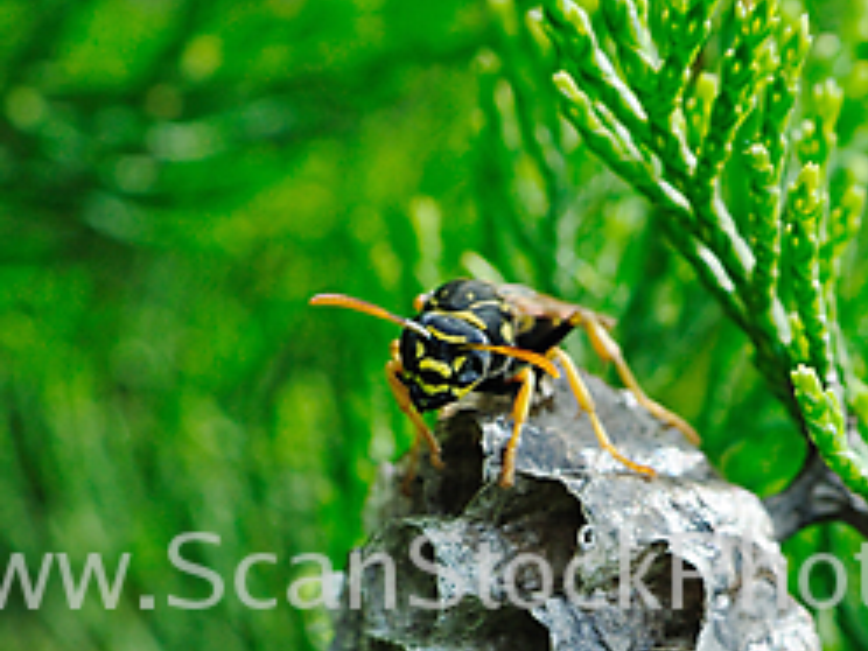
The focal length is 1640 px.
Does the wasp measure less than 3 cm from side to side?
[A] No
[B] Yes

B

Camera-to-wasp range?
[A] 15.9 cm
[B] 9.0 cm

B

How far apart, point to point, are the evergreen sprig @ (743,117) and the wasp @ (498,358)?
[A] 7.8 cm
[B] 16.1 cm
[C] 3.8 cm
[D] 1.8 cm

D

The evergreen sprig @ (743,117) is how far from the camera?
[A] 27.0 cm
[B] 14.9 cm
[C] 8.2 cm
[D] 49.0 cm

C

